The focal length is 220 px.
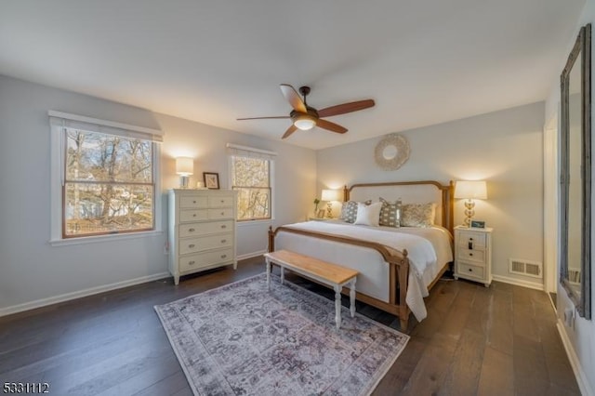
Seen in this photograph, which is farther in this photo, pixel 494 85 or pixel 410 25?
pixel 494 85

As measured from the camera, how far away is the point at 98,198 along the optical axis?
2867 mm

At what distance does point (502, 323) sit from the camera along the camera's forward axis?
6.82 ft

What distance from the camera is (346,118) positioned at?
3439 millimetres

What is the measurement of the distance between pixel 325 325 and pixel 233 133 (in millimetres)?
3457

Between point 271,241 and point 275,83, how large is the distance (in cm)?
223

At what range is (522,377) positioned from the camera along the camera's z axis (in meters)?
1.48

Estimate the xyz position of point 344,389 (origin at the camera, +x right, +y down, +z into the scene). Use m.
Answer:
(0.30, 1.22, 1.40)

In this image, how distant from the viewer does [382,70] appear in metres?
2.15

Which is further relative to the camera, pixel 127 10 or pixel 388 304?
pixel 388 304

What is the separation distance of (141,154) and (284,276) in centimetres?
274

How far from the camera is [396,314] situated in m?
2.04

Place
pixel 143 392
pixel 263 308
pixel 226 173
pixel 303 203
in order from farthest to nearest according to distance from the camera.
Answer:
pixel 303 203
pixel 226 173
pixel 263 308
pixel 143 392

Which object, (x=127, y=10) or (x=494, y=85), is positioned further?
(x=494, y=85)

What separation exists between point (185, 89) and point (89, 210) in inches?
78.1

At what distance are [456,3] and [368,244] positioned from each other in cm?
194

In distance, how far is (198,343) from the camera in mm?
1828

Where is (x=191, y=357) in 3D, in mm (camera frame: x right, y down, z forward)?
(-805, 1216, 1673)

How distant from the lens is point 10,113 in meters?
2.31

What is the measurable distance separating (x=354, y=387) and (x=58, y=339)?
2.45m

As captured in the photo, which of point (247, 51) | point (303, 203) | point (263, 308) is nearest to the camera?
point (247, 51)

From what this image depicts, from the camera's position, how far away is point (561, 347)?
1755 mm

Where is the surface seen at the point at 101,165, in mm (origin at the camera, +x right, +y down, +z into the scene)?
(-2583, -436, 2895)
